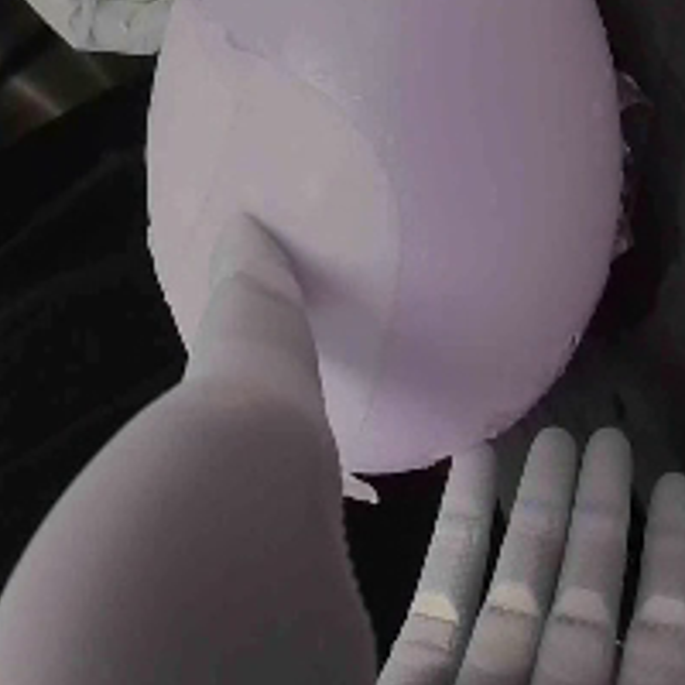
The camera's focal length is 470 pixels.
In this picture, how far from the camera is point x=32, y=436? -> 30.9 inches
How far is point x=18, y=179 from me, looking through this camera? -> 41.3 inches
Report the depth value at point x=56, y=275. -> 38.7 inches
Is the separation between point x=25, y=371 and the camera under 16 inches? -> no
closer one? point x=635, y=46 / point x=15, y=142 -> point x=635, y=46
